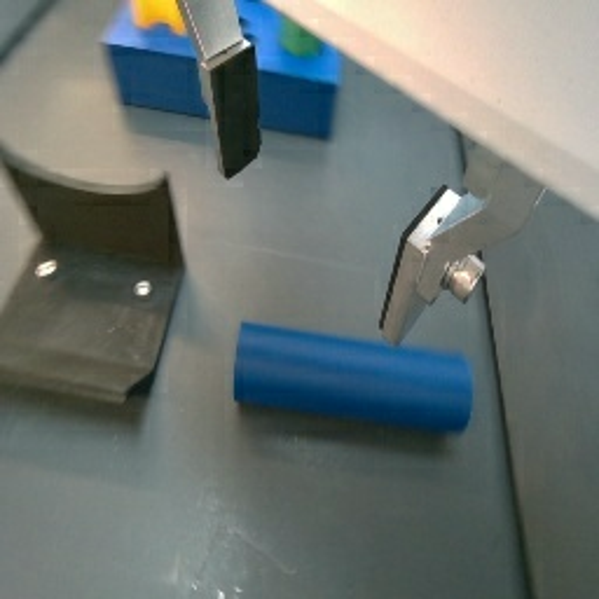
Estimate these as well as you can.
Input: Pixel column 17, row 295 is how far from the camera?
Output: Approx. 26.9 centimetres.
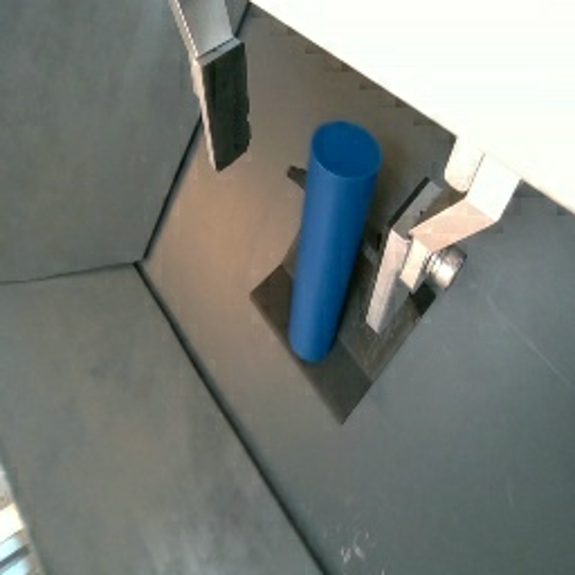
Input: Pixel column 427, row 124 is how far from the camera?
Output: Approx. 27.2 centimetres.
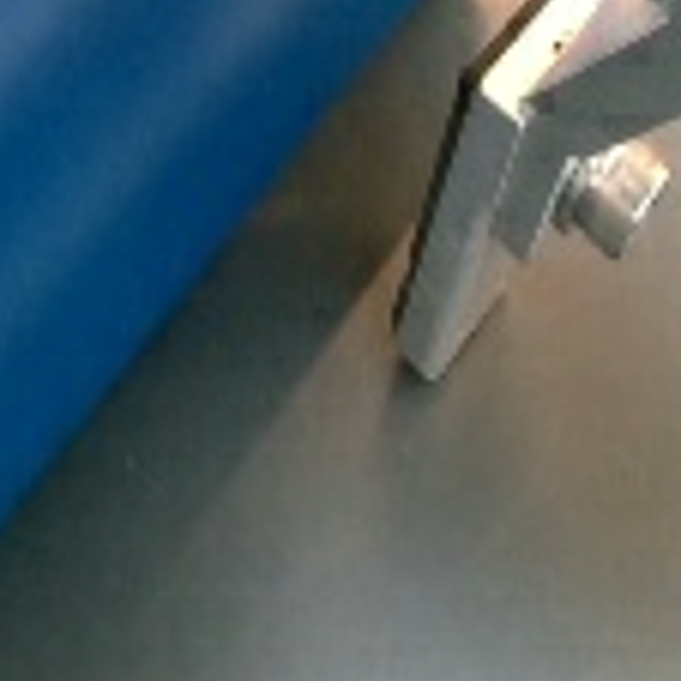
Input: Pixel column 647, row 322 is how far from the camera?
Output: Approx. 14.5 centimetres.
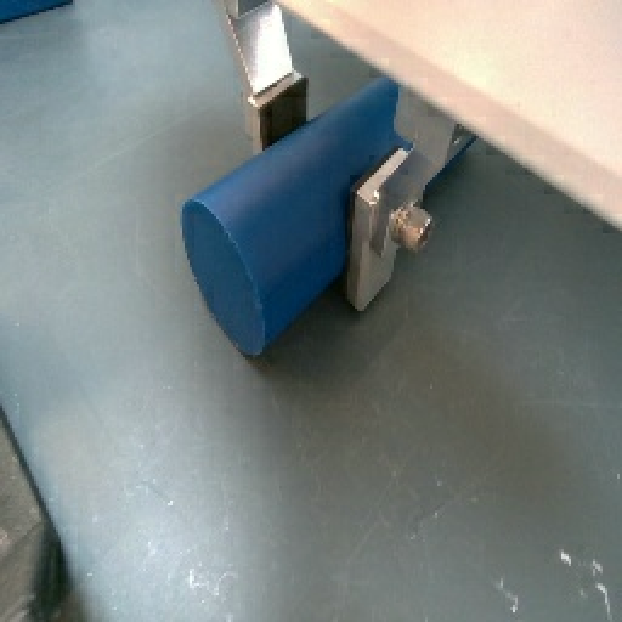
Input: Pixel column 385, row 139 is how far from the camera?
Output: Approx. 12.8 centimetres.
